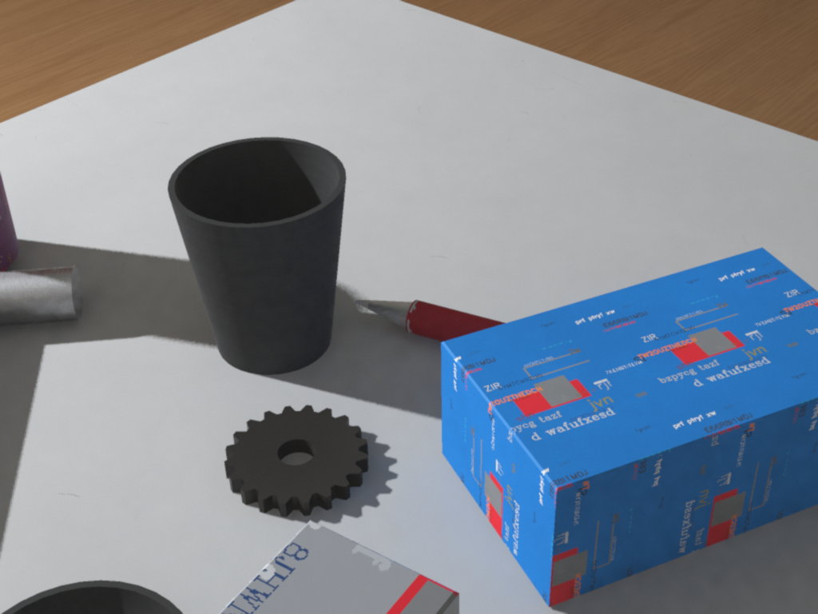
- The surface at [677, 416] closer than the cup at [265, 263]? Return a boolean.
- True
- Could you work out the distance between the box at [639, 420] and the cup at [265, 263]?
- 177mm.
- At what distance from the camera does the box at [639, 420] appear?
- 456mm.
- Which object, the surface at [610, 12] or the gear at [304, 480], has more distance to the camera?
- The surface at [610, 12].
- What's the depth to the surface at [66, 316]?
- 608mm.
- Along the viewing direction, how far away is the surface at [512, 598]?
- 469mm.
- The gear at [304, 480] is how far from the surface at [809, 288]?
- 227mm.
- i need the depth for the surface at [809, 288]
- 521mm.
